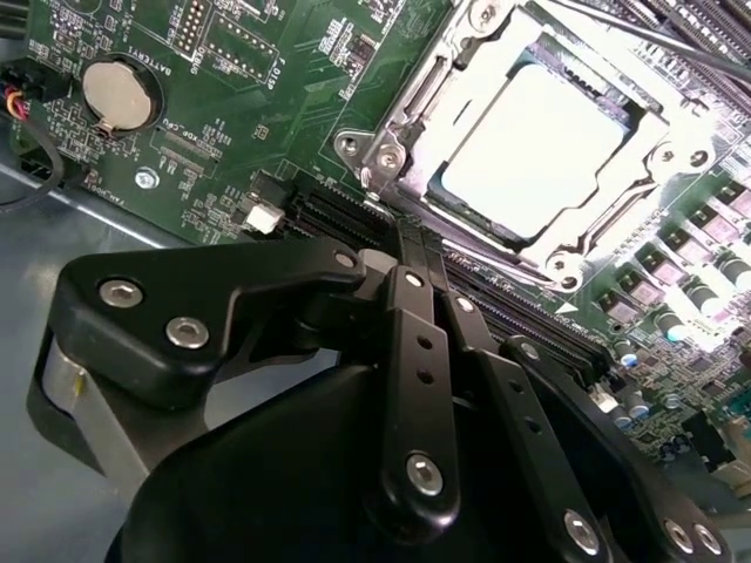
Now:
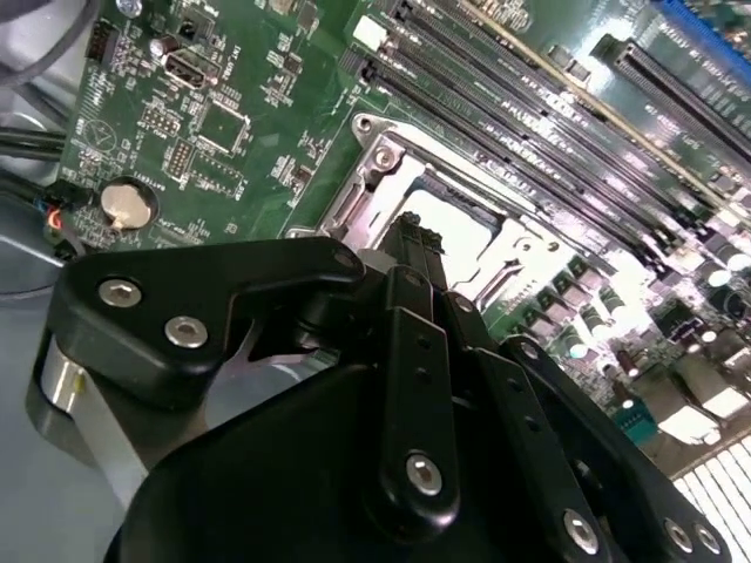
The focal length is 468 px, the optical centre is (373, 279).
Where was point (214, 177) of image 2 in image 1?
[239, 54]
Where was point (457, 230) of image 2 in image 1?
[573, 131]
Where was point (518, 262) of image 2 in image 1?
[650, 179]
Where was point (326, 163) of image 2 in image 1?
[397, 30]
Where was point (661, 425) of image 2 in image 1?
out of view
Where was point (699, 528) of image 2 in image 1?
on the gripper
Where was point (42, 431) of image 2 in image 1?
on the gripper
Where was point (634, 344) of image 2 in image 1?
out of view
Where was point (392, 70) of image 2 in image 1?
out of view
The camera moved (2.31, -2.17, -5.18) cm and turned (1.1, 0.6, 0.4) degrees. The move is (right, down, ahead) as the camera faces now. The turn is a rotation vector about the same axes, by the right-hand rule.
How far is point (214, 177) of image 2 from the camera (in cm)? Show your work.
Same point in image 1: (239, 54)
Lens distortion: small
Without the rotation = (239, 54) rotated by (-1.1, -0.6, -0.4) degrees = (233, 65)
Disparity in y = 65 - 177 = -112 px
Pixels from centre = 65 - 279 = -214 px
Depth = (focal length · move down - pixels from centre · move ahead) / disparity = (468 · (-2.17) - (-214) · (-5.18)) / (-112) = (-1015.56 - 1108.52) / (-112) = -2124.08 / (-112) = 19.0 cm
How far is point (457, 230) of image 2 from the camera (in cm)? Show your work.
Same point in image 1: (573, 131)
Lens distortion: small
Without the rotation = (573, 131) rotated by (-1.1, -0.6, -0.4) degrees = (565, 140)
Disparity in x = 565 - 457 = 108 px
Pixels from centre = 565 - 373 = 192 px
Depth = (focal length · move right - pixels from centre · move ahead) / disparity = (468 · 2.31 - 192 · (-5.18)) / 108 = (1081.08 - (-994.56)) / 108 = 2075.64 / 108 = 19.2 cm
